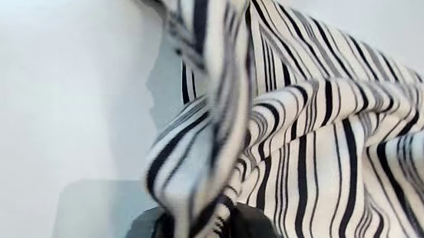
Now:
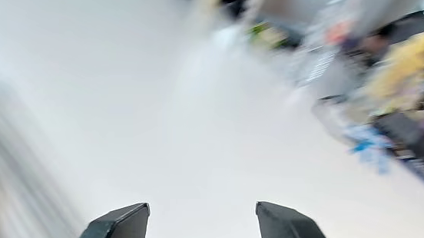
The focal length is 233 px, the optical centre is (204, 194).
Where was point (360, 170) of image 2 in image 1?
out of view
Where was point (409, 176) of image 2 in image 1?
out of view
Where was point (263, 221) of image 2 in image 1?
on the gripper
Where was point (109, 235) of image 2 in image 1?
on the gripper
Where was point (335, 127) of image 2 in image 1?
out of view
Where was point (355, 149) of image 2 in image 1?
out of view
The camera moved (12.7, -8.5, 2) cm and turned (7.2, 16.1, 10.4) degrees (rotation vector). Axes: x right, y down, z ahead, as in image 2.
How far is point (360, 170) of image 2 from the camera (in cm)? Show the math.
Match in image 1: out of view, so can't triangulate
Depth by eye ≈ 37.1 cm
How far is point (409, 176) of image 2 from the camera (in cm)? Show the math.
Match in image 1: out of view, so can't triangulate
Depth by eye ≈ 42.1 cm
